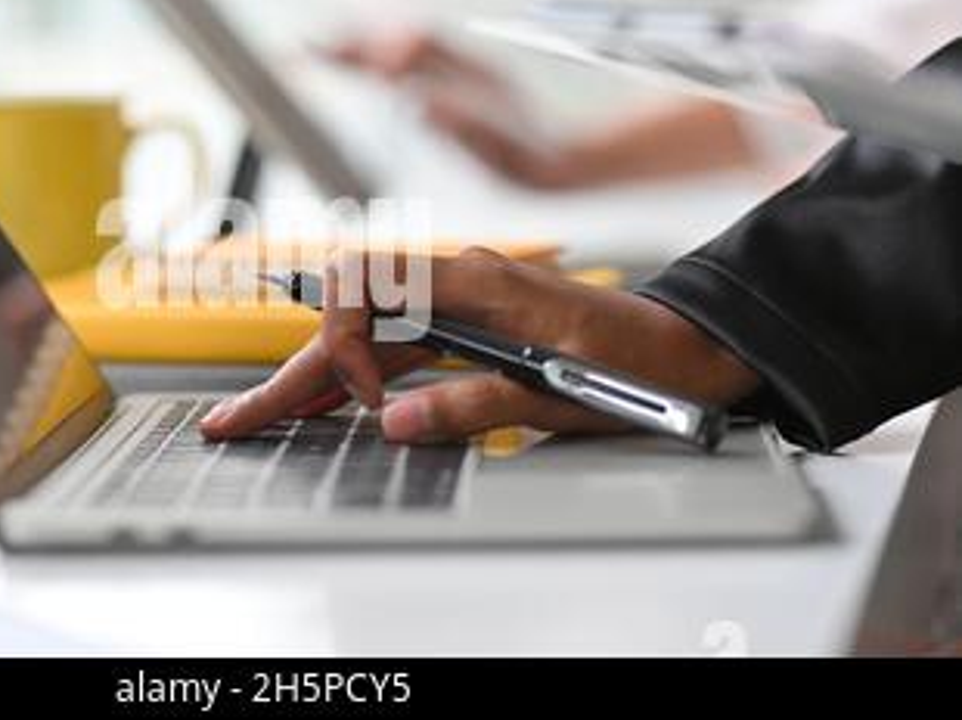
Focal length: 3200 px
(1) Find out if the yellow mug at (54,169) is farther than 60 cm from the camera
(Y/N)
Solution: Y
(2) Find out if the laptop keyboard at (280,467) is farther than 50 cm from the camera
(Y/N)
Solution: Y
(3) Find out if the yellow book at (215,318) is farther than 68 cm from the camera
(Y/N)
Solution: Y
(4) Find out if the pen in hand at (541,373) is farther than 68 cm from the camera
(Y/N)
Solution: Y
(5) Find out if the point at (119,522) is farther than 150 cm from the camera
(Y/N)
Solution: N
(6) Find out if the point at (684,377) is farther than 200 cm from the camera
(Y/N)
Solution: N
